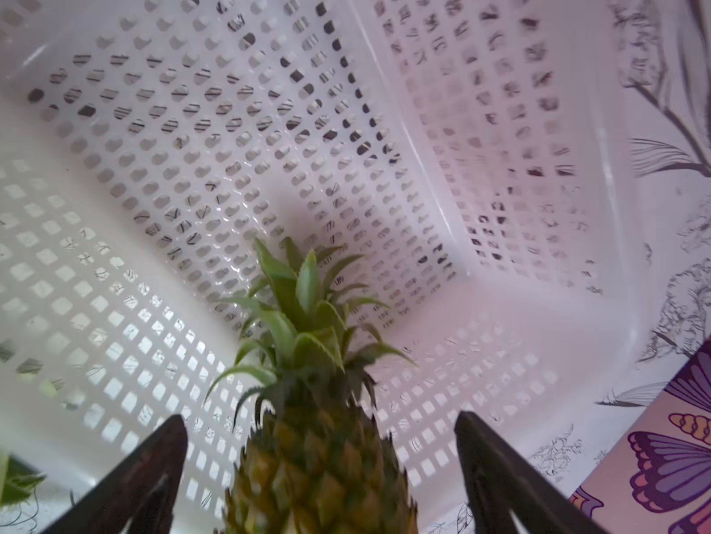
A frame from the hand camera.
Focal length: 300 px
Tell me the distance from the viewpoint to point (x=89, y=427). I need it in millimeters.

117 mm.

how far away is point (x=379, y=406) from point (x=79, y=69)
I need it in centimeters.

28 cm.

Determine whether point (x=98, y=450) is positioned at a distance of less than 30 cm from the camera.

Yes.

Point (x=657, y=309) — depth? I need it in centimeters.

37 cm.

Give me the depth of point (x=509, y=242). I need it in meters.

0.22 m.

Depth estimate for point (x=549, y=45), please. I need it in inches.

5 in.

